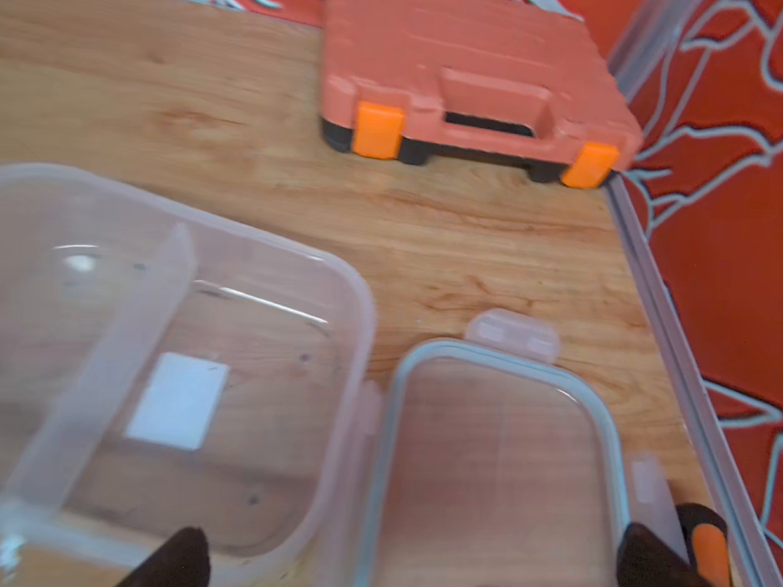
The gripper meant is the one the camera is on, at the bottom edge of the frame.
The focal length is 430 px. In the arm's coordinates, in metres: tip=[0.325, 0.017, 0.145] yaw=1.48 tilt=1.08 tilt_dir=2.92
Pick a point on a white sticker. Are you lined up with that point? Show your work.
White sticker: at (182, 393)
Going straight down, the gripper lands at: (345, 584)
Error right in the picture ≈ -0.096 m
Error up in the picture ≈ 0.079 m
Picture right, in the arm's axes = (cos(yaw), sin(yaw)) = (cos(1.48), sin(1.48)) = (0.091, 0.996)
Picture up, in the arm's axes = (-sin(yaw), cos(yaw)) = (-0.996, 0.091)
Move = error right × picture right + error up × picture up = -0.096 × (0.091, 0.996) + 0.079 × (-0.996, 0.091) = (-0.087, -0.088) m
Target = tip + move = (0.325, 0.017) + (-0.087, -0.088) = (0.238, -0.071) m
Length of the move = √((-0.087)² + (-0.088)²) = 0.124 m
Lined up (within 0.02 m)? 0.124 ≥ 0.02, so no
